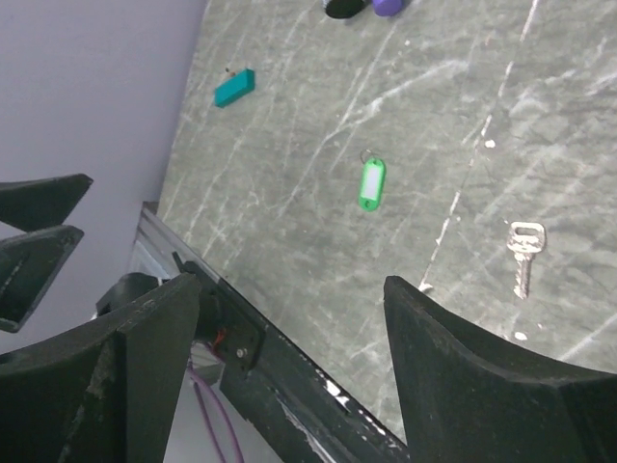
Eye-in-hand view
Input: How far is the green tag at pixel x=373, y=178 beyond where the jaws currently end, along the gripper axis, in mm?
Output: 206 millimeters
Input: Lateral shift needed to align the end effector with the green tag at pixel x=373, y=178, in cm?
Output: right by 6.8 centimeters
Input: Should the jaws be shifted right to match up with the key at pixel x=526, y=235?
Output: yes
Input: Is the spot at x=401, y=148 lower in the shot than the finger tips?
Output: no
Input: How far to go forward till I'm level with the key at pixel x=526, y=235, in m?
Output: 0.105 meters
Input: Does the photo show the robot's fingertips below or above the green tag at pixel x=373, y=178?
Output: below
